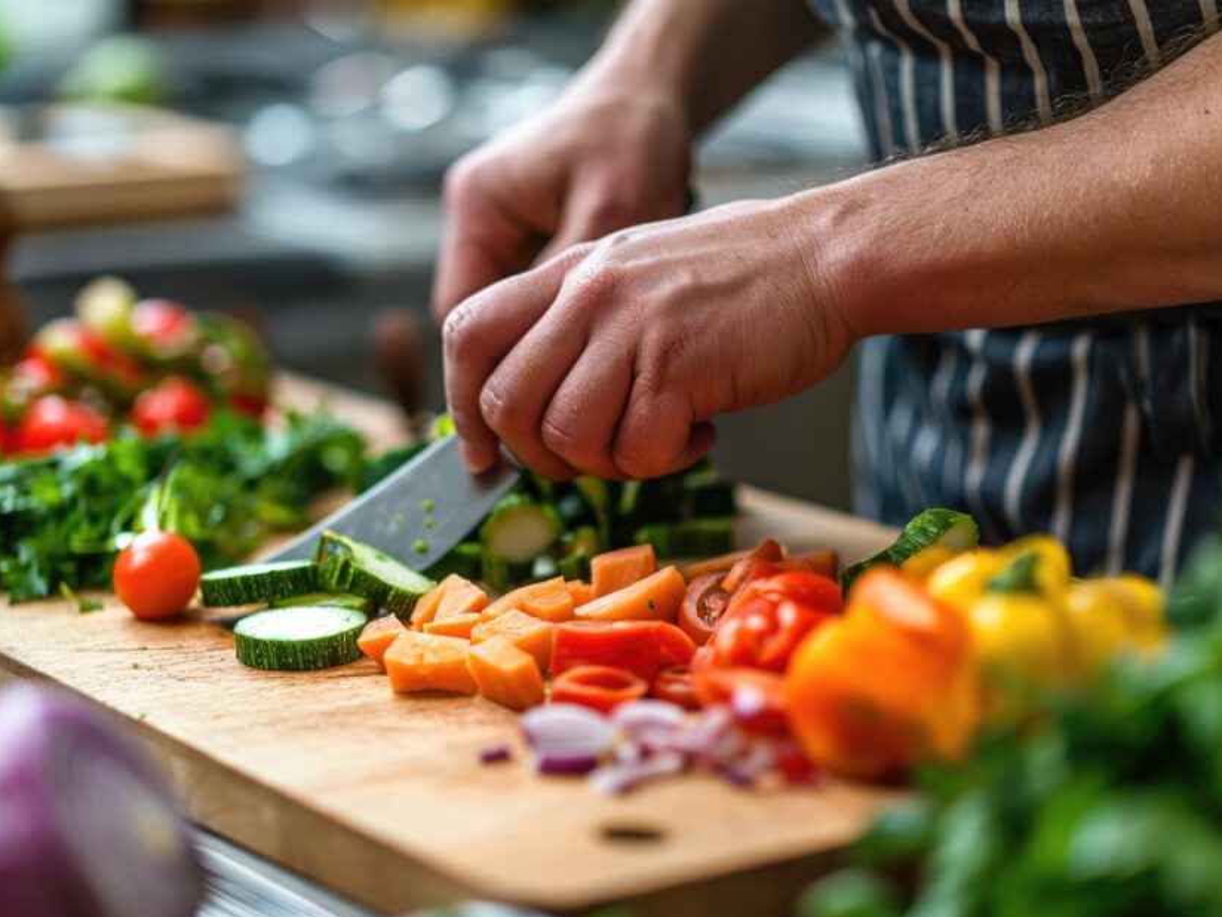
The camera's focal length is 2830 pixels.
Query: What's nearer the camera in this picture, the zucchini slice at (920, 542) or the orange bell pepper at (884, 683)?
A. the orange bell pepper B. the zucchini slice
Result: A
Query: I want to know how far the chef's knife at (415, 508) is from the camera.
A. 82.0cm B. 119.3cm
Result: B
Query: quick check: the surface at (6, 543) or the red onion at (43, 842) closer to cam?
A. the red onion at (43, 842) B. the surface at (6, 543)
Result: A
Query: depth of the surface at (954, 221)
A. 105.0cm B. 52.9cm
Result: A
